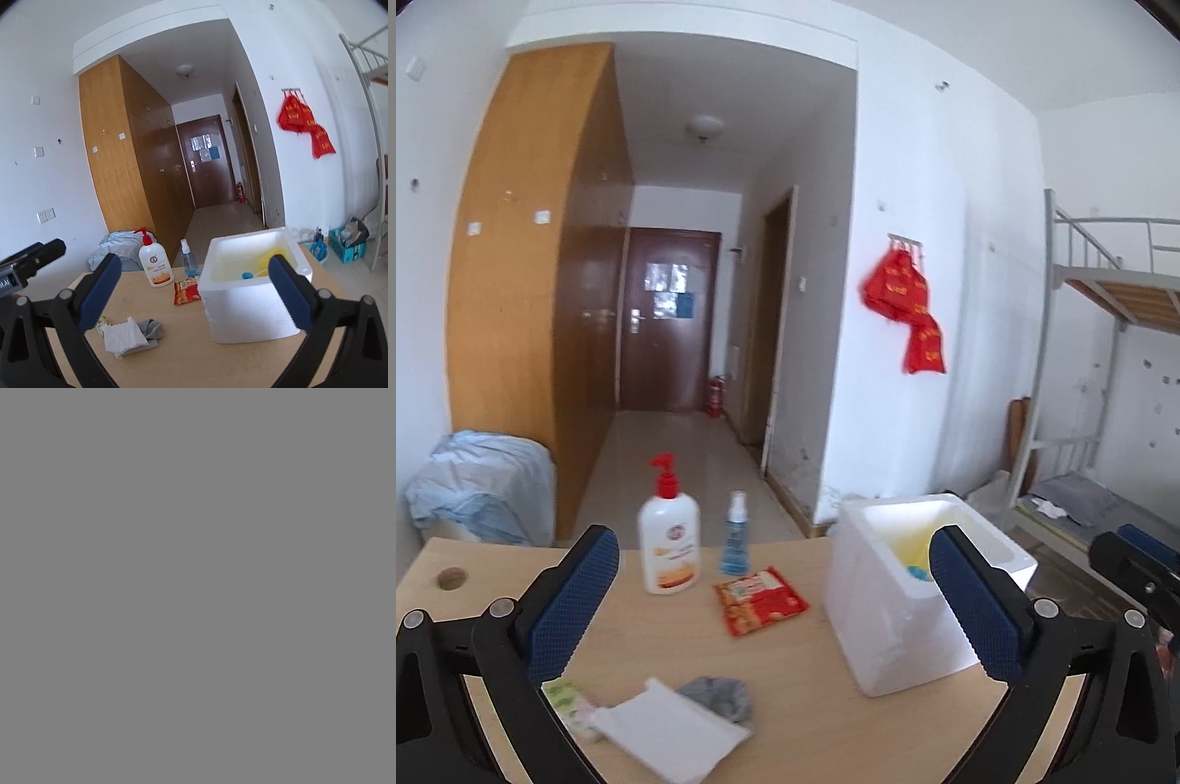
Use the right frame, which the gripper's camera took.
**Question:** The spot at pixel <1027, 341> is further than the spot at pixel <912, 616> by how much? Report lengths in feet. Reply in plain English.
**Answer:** Taking the spot at pixel <912, 616> as the reference, the spot at pixel <1027, 341> is farther away by 6.1 feet.

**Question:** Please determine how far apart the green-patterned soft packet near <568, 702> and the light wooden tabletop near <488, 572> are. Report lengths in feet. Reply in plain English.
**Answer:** distance from the green-patterned soft packet near <568, 702> to the light wooden tabletop near <488, 572> is roughly 0.9 feet

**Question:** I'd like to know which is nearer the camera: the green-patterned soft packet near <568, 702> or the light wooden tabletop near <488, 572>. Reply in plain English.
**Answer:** Between the green-patterned soft packet near <568, 702> and the light wooden tabletop near <488, 572>, the one more in the foreground is the green-patterned soft packet.

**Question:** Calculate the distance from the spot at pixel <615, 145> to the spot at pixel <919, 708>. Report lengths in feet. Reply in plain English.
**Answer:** distance from the spot at pixel <615, 145> to the spot at pixel <919, 708> is roughly 9.7 feet

